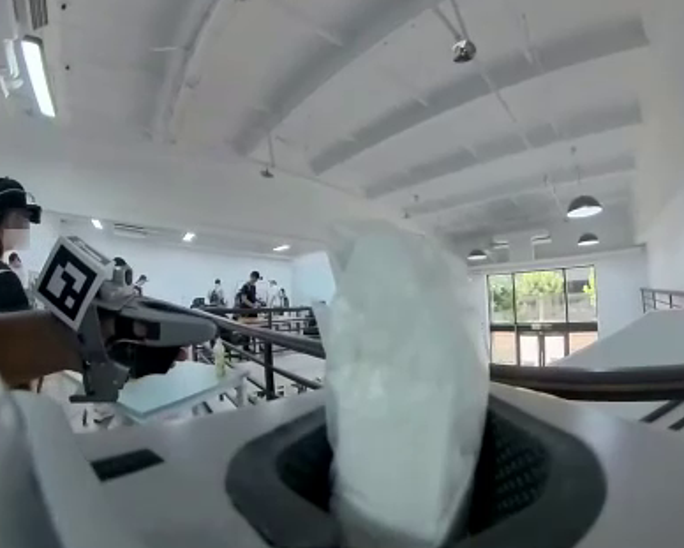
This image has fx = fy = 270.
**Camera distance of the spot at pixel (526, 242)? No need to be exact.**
Close to 527 cm.

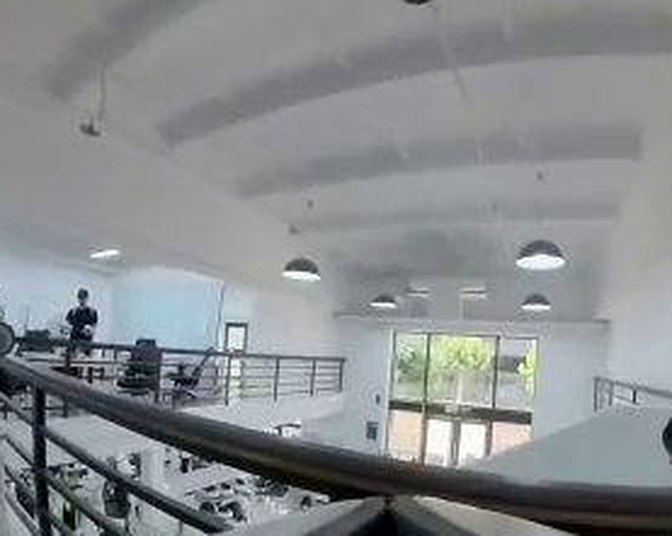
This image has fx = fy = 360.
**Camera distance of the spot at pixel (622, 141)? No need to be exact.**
Close to 321 cm.

